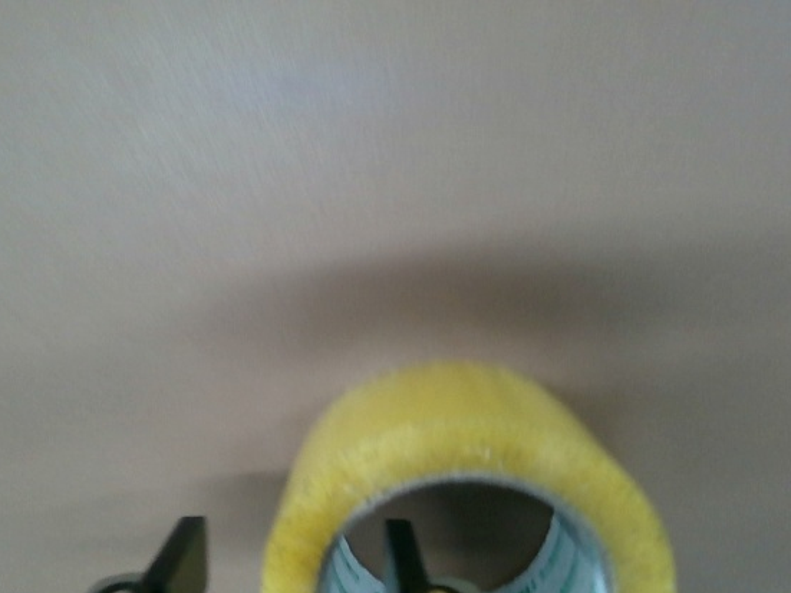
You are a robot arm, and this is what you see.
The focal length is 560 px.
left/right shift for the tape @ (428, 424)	right: 3.3 centimeters
